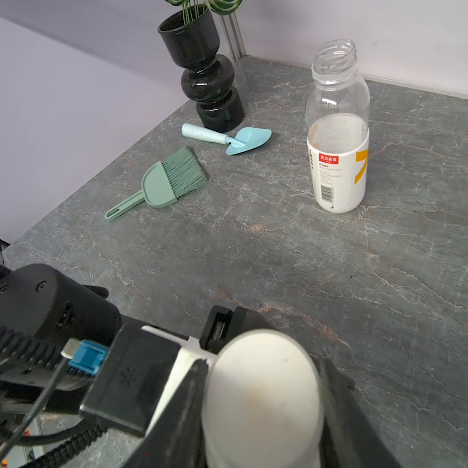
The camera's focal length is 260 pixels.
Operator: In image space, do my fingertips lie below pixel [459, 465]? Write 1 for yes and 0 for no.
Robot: 0.
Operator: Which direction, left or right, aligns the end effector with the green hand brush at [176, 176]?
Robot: Left for the green hand brush at [176, 176].
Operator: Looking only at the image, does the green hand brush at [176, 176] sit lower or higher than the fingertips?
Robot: The green hand brush at [176, 176] is higher in the image.
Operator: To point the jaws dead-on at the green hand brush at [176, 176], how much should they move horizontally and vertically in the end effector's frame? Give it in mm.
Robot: Move 154 mm to the left and 49 mm down.
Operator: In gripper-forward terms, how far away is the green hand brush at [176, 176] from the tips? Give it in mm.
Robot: 409 mm.
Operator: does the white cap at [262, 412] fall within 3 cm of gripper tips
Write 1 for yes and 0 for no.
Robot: 1
